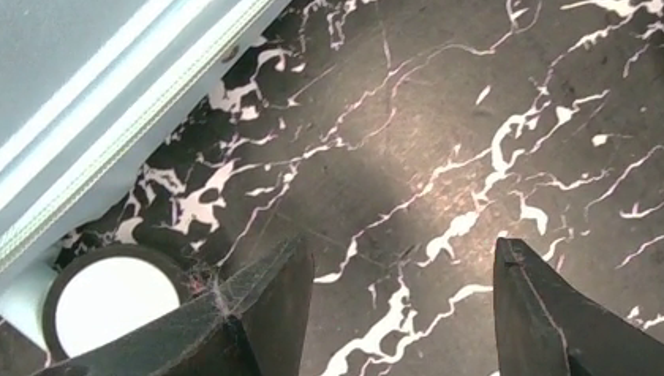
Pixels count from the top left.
The surface at (479, 40) appears at a camera distance of 31.3 cm.
The surface at (633, 154) appears at a camera distance of 30.9 cm.
The surface at (452, 155) appears at a camera distance of 31.5 cm.
The surface at (100, 256) appears at a camera distance of 27.5 cm.
